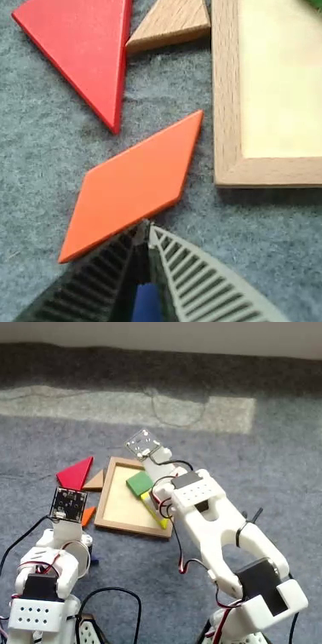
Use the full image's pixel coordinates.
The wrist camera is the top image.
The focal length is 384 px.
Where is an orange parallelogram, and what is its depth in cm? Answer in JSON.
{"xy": [137, 186], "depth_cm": 13.8}
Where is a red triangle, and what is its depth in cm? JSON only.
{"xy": [81, 31], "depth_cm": 15.3}
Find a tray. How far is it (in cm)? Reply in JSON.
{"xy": [226, 74], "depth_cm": 14.3}
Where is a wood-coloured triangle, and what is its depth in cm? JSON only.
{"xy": [175, 15], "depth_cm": 15.1}
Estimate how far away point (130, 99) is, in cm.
15.4
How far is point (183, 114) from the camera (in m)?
0.150
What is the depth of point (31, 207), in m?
0.149
